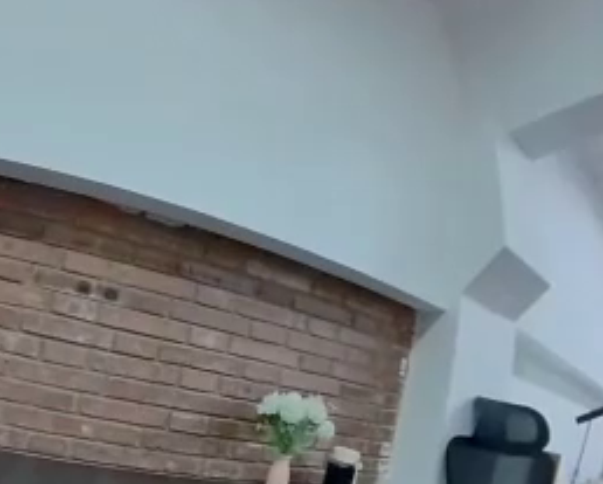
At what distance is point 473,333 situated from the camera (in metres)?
1.233

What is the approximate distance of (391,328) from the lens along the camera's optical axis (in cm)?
127.4

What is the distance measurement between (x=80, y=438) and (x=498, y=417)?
1340 mm

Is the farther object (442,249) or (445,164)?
(445,164)

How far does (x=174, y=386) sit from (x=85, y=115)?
714 mm

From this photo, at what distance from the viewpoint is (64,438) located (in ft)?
2.007

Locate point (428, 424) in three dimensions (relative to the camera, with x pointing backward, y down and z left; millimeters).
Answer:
(-1101, 572, -456)

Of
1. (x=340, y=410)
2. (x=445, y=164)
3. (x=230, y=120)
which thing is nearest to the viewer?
(x=230, y=120)

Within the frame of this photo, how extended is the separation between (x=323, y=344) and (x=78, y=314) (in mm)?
730

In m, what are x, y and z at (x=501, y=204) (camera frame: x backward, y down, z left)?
(-1.220, -0.146, -0.666)

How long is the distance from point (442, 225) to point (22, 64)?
1372 mm

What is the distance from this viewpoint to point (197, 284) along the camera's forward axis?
0.917 meters

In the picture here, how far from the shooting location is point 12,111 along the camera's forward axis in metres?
0.651

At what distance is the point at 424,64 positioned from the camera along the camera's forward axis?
1.585m

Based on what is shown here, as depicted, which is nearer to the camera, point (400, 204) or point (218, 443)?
point (218, 443)

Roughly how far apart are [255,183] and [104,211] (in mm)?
399

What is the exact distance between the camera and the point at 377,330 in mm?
1233

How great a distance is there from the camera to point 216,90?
0.956 meters

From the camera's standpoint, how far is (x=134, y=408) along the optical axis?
731 mm

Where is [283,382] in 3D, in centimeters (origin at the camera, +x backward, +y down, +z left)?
(-98.4, 40.3, 3.7)

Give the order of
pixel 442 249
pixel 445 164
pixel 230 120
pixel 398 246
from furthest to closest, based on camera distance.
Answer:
pixel 445 164
pixel 442 249
pixel 398 246
pixel 230 120

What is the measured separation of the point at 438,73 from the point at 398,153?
2.056 ft

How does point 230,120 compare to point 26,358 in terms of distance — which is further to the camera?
point 230,120
